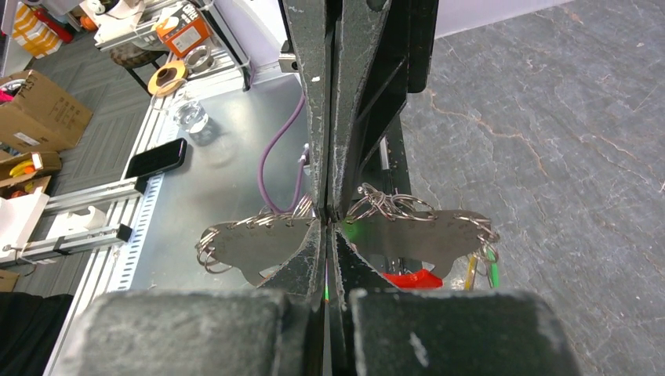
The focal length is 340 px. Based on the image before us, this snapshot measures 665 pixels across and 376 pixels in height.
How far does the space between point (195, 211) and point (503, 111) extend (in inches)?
21.96

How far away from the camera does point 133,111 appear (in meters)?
2.468

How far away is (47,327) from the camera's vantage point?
75.8 cm

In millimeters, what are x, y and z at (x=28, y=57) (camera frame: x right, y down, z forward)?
(-3373, -1465, 3738)

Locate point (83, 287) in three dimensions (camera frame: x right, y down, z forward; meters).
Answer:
(-0.456, 0.183, 0.617)

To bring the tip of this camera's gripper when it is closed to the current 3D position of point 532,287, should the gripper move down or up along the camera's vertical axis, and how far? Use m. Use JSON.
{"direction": "down", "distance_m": 0.098}

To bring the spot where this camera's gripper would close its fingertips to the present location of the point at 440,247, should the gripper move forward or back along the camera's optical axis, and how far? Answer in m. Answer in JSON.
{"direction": "forward", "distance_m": 0.034}

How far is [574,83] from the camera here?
51.7cm

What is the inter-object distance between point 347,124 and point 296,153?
0.506 m

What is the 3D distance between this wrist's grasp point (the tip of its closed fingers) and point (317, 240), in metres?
0.034

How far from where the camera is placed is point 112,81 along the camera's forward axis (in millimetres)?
2837

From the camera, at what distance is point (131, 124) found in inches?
94.19

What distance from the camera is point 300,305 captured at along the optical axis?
0.132 ft

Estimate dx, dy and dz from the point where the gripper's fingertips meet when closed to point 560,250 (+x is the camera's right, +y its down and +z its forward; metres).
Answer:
(0.279, 0.057, 0.256)

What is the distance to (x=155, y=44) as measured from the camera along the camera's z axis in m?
1.148

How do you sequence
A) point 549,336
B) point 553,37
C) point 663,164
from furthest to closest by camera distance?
point 553,37, point 663,164, point 549,336

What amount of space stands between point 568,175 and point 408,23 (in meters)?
0.426

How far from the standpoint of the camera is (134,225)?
0.659m

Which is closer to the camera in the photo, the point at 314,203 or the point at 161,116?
the point at 314,203

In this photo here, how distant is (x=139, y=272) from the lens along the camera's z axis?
0.593 m

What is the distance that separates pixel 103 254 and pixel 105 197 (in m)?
0.129

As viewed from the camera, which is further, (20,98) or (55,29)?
(55,29)

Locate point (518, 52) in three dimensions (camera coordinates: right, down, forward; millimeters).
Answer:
(327, -239, 584)

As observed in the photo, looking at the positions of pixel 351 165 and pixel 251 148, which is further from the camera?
pixel 251 148

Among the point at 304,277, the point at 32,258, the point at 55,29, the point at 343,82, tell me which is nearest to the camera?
the point at 304,277

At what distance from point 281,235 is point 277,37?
34.4 centimetres

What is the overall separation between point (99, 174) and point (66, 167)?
1.318ft
